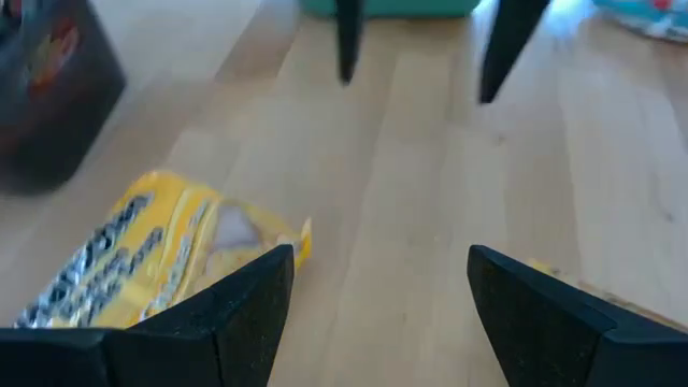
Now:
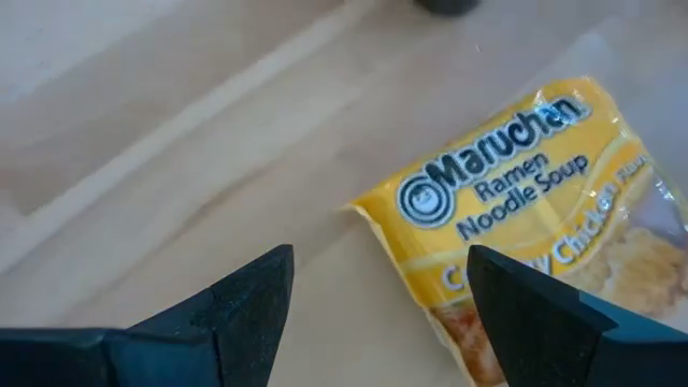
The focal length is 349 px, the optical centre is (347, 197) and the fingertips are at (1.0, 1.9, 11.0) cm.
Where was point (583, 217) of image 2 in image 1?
[166, 274]
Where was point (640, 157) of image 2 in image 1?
[204, 200]
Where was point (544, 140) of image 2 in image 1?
[120, 235]
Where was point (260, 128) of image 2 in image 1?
out of view
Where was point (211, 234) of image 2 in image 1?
out of view
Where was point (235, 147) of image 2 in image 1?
out of view
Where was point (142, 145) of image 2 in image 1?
out of view
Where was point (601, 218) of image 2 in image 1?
[183, 264]
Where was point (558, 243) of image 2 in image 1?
[145, 308]
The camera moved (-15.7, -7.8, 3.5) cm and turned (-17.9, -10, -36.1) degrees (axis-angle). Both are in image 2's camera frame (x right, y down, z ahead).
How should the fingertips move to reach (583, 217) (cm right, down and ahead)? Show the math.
Same point in image 1: (166, 274)
Lens distortion: small
With the camera's turn undone = (166, 274) rotated by (17.9, 10, 36.1) degrees = (254, 71)
Shift in x = 254 - 583 = -329 px
Pixels from centre = 254 - 347 = -93 px
Depth = (focal length * move right - pixels from centre * move ahead) / shift = (349 * (-15.7) - (-93) * 3.5) / (-329) = (-5479.3 - (-325.5)) / (-329) = -5153.8 / (-329) = 15.7 cm
Right of the camera = (x - centre x) * depth / focal length = (583 - 347) * 15.7 / 349 = 10.6 cm
Down from the camera = (y - centre y) * depth / focal length = (217 - 197) * 15.7 / 349 = 0.9 cm
From the fingertips = (right, down, depth) - fingertips = (10.6, 0.9, 15.7) - (1.0, 1.9, 11.0) = (9.6, -1.0, 4.7) cm
Between the fingers? no
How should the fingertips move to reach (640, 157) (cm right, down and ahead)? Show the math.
Same point in image 1: (204, 200)
Lens distortion: small
With the camera's turn undone = (204, 200) rotated by (17.9, 10, 36.1) degrees = (319, 26)
Shift in x = 319 - 640 = -321 px
Pixels from centre = 319 - 347 = -28 px
Depth = (focal length * move right - pixels from centre * move ahead) / shift = (349 * (-15.7) - (-28) * 3.5) / (-321) = (-5479.3 - (-98)) / (-321) = -5381.3 / (-321) = 16.8 cm
Right of the camera ≈ 14.3 cm
Down from the camera ≈ -1.9 cm
From the fingertips = (right, down, depth) - fingertips = (14.3, -1.9, 16.8) - (1.0, 1.9, 11.0) = (13.3, -3.8, 5.8) cm
Between the fingers? no
